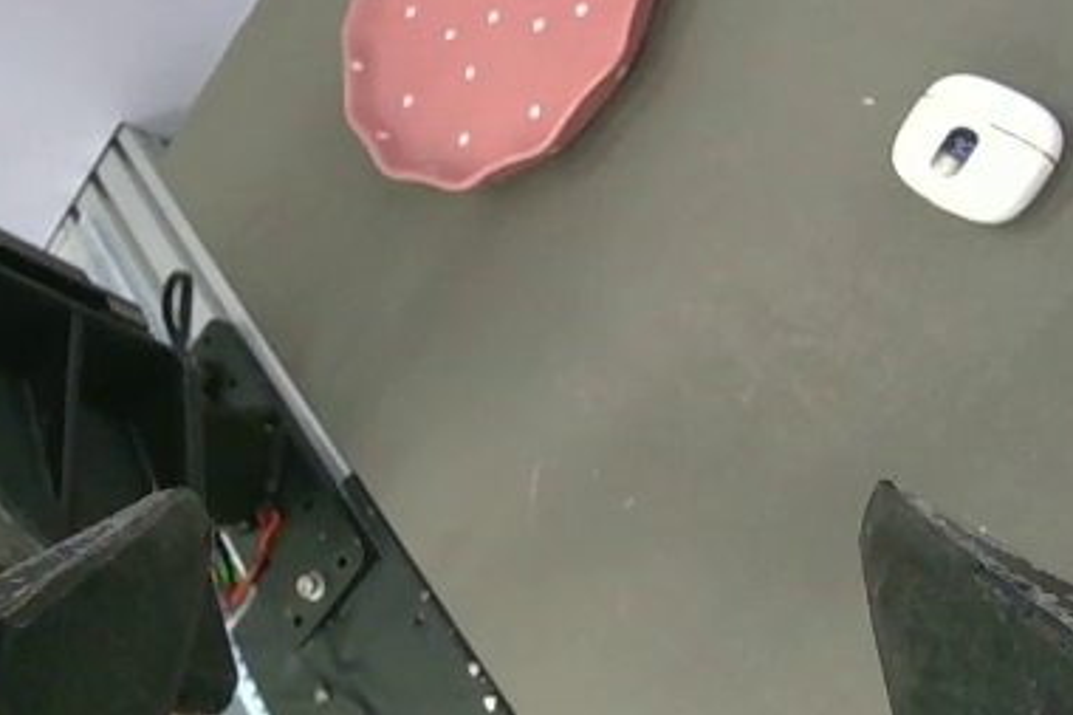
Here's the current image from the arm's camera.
The width of the small white rounded case @ (981, 151) is 5 cm.
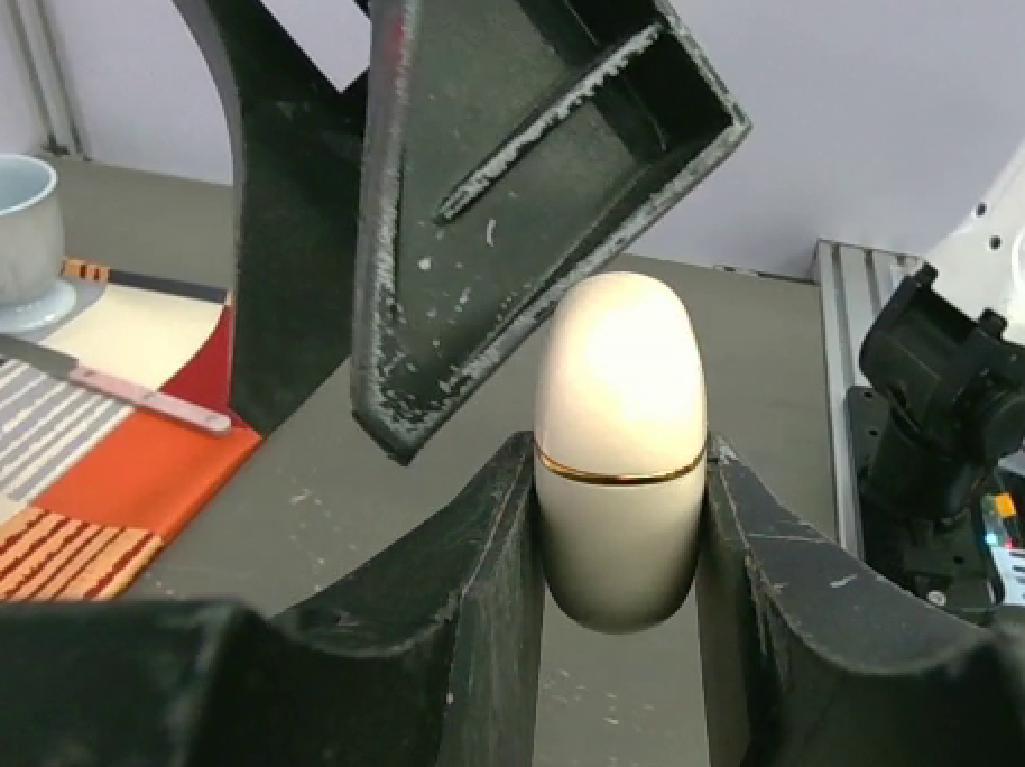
The width of the case @ (620, 445) is 2 cm.
